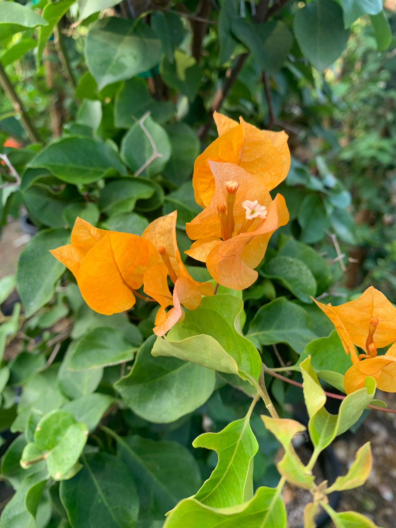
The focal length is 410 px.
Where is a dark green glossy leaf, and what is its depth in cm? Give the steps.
Pixel: (164, 386)
Opposite edges: (116, 383), (213, 389)
Apparent size = sqrt((213 - 116)^2 + (389 - 383)^2) = 97 px
Actual size: about 4.4 cm
Depth = focal length * actual size / apparent size = 410 * 4.4 / 97 = 18.6 cm
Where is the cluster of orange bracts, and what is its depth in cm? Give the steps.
Pixel: (211, 231)
Opposite edges: (89, 305), (287, 159)
Apparent size = sqrt((287 - 89)^2 + (305 - 159)^2) = 246 px
Actual size: about 9.3 cm
Depth = focal length * actual size / apparent size = 410 * 9.3 / 246 = 15.5 cm
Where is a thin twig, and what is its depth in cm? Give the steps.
Pixel: (151, 143)
Opposite edges: (144, 113), (146, 168)
Apparent size = sqrt((146 - 144)^2 + (168 - 113)^2) = 55 px
Actual size: about 3.2 cm
Depth = focal length * actual size / apparent size = 410 * 3.2 / 55 = 23.9 cm
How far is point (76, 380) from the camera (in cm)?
24.9
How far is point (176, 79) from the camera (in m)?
0.286
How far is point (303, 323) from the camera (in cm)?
20.5
